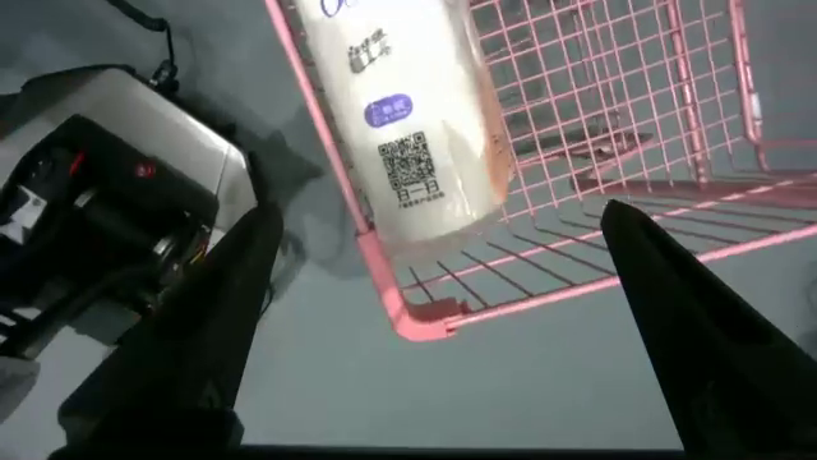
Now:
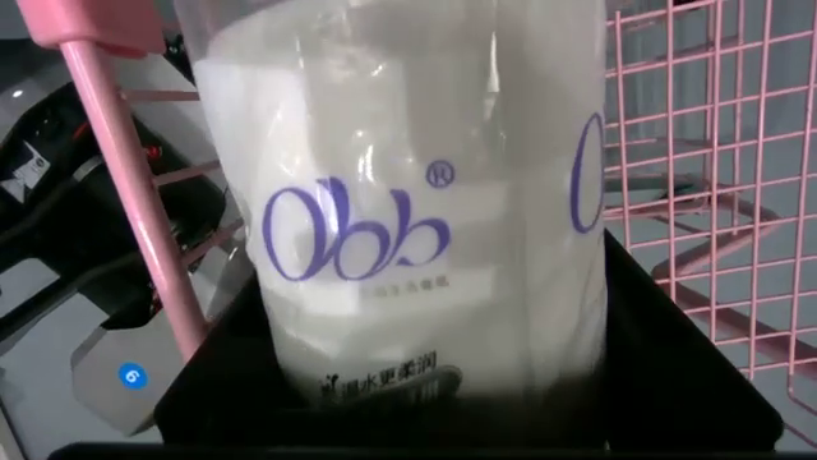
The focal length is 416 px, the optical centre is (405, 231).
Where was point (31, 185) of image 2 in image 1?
[29, 225]
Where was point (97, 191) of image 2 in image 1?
[98, 216]
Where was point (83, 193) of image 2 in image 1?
[84, 219]
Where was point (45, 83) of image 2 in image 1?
[38, 128]
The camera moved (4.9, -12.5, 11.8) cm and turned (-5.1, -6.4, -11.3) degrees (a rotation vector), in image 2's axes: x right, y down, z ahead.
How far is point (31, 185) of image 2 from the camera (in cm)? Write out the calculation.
In image 1: (29, 225)
Lens distortion: small
Without the rotation = (29, 225) rotated by (5.1, 6.4, 11.3) degrees = (113, 126)
Shift in x = 113 - 31 = 82 px
Pixels from centre = 113 - 405 = -292 px
Depth = (focal length * move right - pixels from centre * move ahead) / shift = (416 * 4.9 - (-292) * 11.8) / 82 = (2038.4 - (-3445.6)) / 82 = 5484 / 82 = 66.9 cm
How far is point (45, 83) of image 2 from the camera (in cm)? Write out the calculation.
In image 1: (38, 128)
Lens distortion: small
Without the rotation = (38, 128) rotated by (5.1, 6.4, 11.3) degrees = (132, 36)
Shift in x = 132 - 45 = 87 px
Pixels from centre = 132 - 405 = -273 px
Depth = (focal length * move right - pixels from centre * move ahead) / shift = (416 * 4.9 - (-273) * 11.8) / 87 = (2038.4 - (-3221.4)) / 87 = 5259.8 / 87 = 60.5 cm
